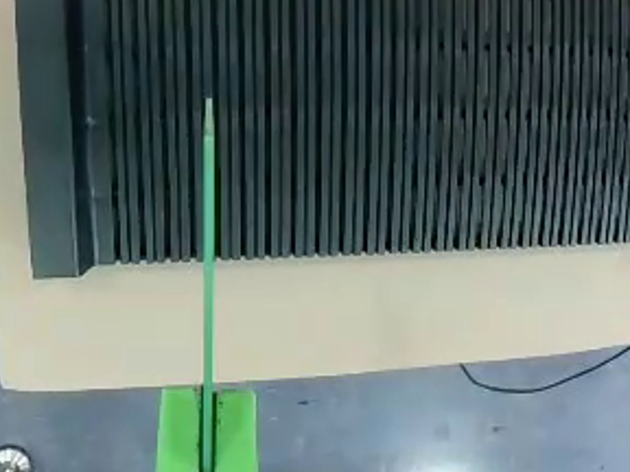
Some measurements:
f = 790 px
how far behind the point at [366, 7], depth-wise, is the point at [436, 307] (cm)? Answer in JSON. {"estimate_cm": 8.4}
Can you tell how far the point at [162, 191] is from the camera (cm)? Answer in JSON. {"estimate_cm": 47.0}
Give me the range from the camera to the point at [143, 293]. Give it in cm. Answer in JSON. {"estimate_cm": 50.6}
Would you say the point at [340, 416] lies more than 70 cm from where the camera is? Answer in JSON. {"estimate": true}
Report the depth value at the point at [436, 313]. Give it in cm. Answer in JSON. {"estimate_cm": 55.3}
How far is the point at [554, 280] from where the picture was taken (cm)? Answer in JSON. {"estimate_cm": 56.6}
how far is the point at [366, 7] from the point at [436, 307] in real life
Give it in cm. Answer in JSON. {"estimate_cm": 21.4}
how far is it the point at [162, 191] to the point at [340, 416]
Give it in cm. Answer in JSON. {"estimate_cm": 120.8}
